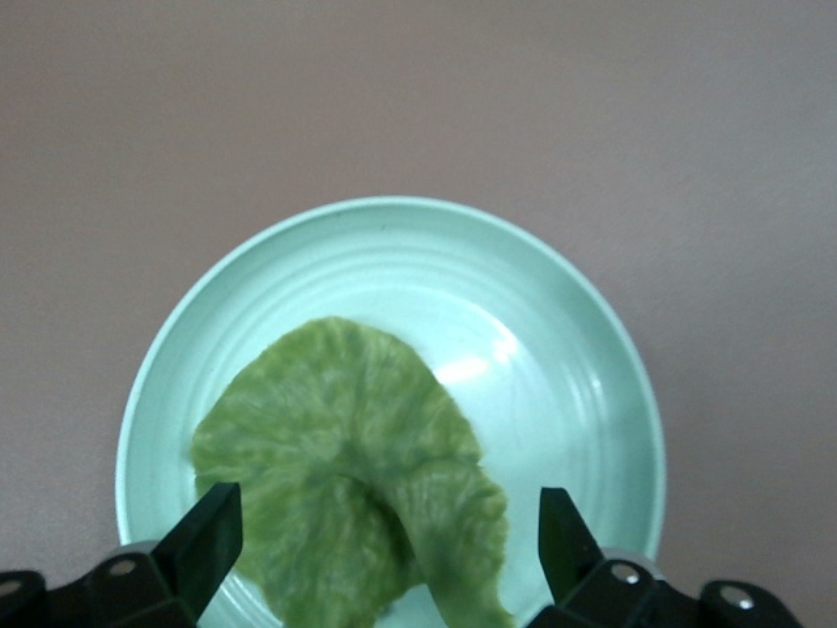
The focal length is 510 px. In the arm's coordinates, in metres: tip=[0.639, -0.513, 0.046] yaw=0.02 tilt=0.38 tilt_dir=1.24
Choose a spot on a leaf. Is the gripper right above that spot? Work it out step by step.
Leaf: at (353, 471)
Where the gripper would land: (386, 505)
Error right in the image: about -0.012 m
Error up in the image: about 0.012 m
Image right, in the arm's axes = (cos(yaw), sin(yaw)) = (cos(0.02), sin(0.02)) = (1.000, 0.020)
Image up, in the arm's axes = (-sin(yaw), cos(yaw)) = (-0.020, 1.000)
Move = error right * image right + error up * image up = -0.012 * (1.000, 0.020) + 0.012 * (-0.020, 1.000) = (-0.012, 0.012) m
Target = tip + move = (0.639, -0.513) + (-0.012, 0.012) = (0.627, -0.501) m
Distance to move = sqrt((-0.012)^2 + 0.012^2) = 0.017 m
Lined up (within 0.02 m)? 0.017 < 0.02, so yes
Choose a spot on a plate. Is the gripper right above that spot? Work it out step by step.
Plate: at (551, 327)
Where the gripper would land: (386, 505)
Error right in the image: about 0.072 m
Error up in the image: about 0.071 m
Image right, in the arm's axes = (cos(yaw), sin(yaw)) = (cos(0.02), sin(0.02)) = (1.000, 0.020)
Image up, in the arm's axes = (-sin(yaw), cos(yaw)) = (-0.020, 1.000)
Move = error right * image right + error up * image up = 0.072 * (1.000, 0.020) + 0.071 * (-0.020, 1.000) = (0.071, 0.072) m
Target = tip + move = (0.639, -0.513) + (0.071, 0.072) = (0.710, -0.441) m
Distance to move = sqrt(0.071^2 + 0.072^2) = 0.101 m
Lined up (within 0.02 m)? 0.101 >= 0.02, so no
